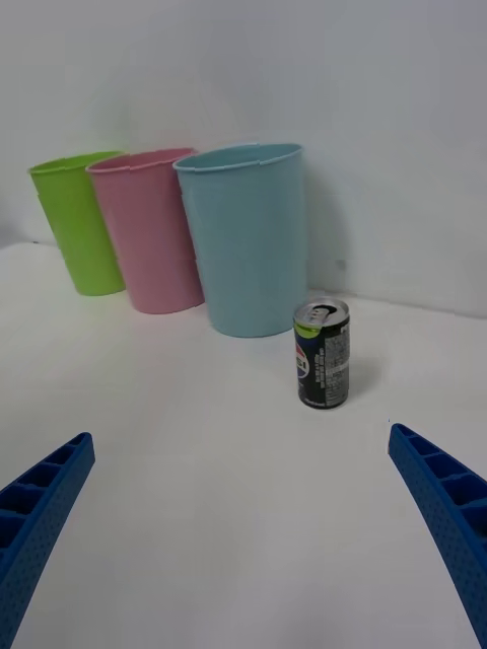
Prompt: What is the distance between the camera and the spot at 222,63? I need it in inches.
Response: 21.3 inches

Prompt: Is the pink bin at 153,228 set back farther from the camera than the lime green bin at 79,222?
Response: no

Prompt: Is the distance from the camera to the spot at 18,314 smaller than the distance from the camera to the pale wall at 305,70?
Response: no

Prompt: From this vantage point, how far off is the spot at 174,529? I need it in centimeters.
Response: 31.0 centimeters

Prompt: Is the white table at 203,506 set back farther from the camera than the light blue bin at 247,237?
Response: no

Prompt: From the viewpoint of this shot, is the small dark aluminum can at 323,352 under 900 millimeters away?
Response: yes

